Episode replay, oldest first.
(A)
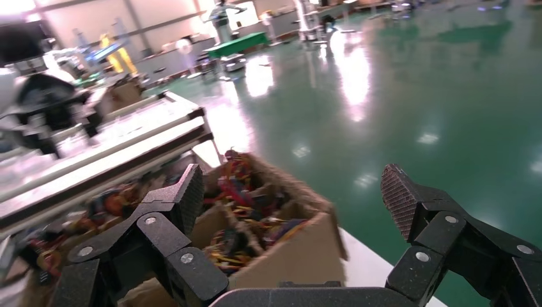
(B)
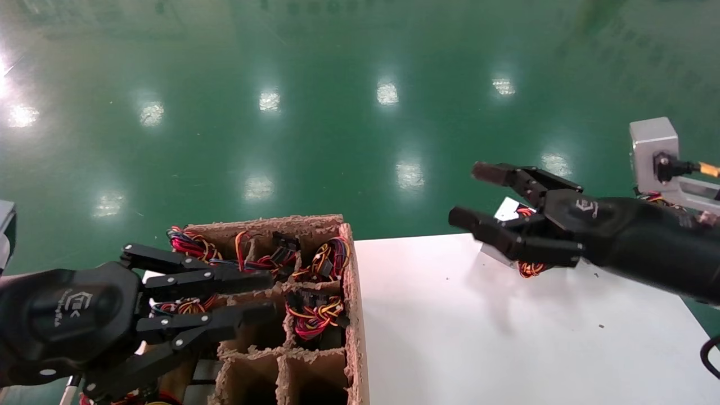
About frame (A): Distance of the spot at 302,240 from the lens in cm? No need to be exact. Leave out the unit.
34
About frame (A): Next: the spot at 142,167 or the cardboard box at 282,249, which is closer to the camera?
cardboard box at 282,249
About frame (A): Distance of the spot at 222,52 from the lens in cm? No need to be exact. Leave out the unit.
502
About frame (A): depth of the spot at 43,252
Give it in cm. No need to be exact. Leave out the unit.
38
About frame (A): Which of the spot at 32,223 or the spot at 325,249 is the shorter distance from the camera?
spot at 325,249
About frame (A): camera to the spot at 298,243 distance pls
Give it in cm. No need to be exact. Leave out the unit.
34
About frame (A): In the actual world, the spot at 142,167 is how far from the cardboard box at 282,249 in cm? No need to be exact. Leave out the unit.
93
